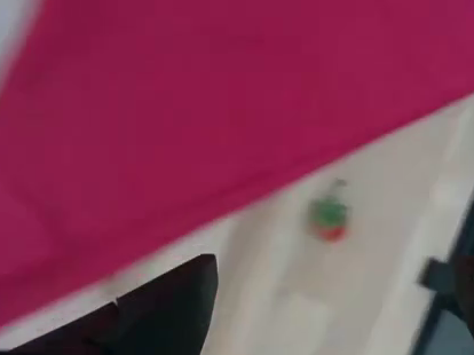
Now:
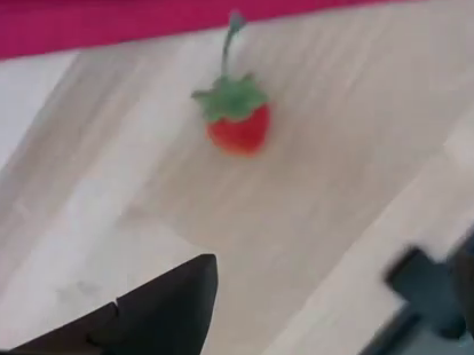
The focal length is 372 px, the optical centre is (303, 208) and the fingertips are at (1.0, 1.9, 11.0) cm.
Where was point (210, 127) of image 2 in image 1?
[315, 231]
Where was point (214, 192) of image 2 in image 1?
[323, 266]
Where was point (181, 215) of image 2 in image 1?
[307, 286]
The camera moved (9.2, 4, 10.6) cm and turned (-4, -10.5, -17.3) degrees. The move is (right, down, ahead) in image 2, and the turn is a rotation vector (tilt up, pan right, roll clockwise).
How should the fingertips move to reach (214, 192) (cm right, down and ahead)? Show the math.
Match in image 1: (323, 266)
Lens distortion: small
Corrected for the turn = (323, 266) rotated by (4, 10.5, 17.3) degrees = (377, 255)
Parallax in x = 377 - 214 = 163 px
Pixels from centre = 377 - 303 = 74 px
Depth = (focal length * move right - pixels from centre * move ahead) / parallax = (372 * 9.2 - 74 * 10.6) / 163 = (3422.4 - 784.4) / 163 = 2638 / 163 = 16.2 cm
Right of the camera = (x - centre x) * depth / focal length = (214 - 303) * 16.2 / 372 = -3.9 cm
Down from the camera = (y - centre y) * depth / focal length = (192 - 208) * 16.2 / 372 = -0.7 cm
From the fingertips = (right, down, depth) - fingertips = (-3.9, -0.7, 16.2) - (1.0, 1.9, 11.0) = (-4.9, -2.6, 5.2) cm
Would closing now pinch that exact spot? no
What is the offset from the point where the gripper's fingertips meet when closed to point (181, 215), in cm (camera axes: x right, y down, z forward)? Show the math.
Match in image 1: (307, 286)
Lens distortion: small
Corrected for the turn = (307, 286) rotated by (4, 10.5, 17.3) degrees = (355, 268)
Parallax in x = 355 - 181 = 174 px
Pixels from centre = 355 - 303 = 52 px
Depth = (focal length * move right - pixels from centre * move ahead) / parallax = (372 * 9.2 - 52 * 10.6) / 174 = (3422.4 - 551.2) / 174 = 2871.2 / 174 = 16.5 cm
Right of the camera = (x - centre x) * depth / focal length = (181 - 303) * 16.5 / 372 = -5.4 cm
Down from the camera = (y - centre y) * depth / focal length = (215 - 208) * 16.5 / 372 = 0.3 cm
From the fingertips = (right, down, depth) - fingertips = (-5.4, 0.3, 16.5) - (1.0, 1.9, 11.0) = (-6.4, -1.6, 5.5) cm
Would closing now pinch that exact spot? no
